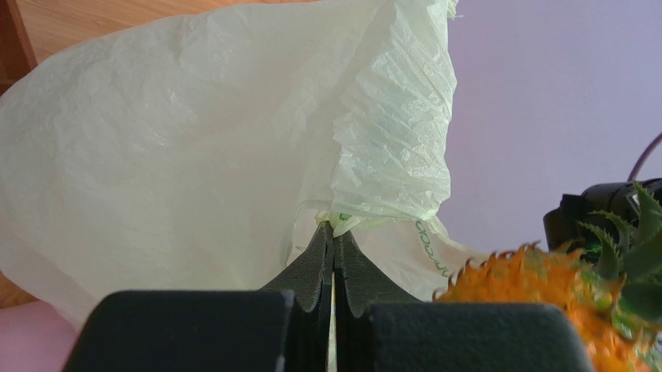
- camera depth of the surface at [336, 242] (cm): 11.9
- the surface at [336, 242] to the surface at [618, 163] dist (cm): 92.1
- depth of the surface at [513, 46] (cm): 84.5
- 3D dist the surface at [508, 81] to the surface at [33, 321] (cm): 98.6
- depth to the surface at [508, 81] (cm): 85.8
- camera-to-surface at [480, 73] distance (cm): 88.8
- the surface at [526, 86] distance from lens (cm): 84.1
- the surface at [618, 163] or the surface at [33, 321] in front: surface at [33, 321]
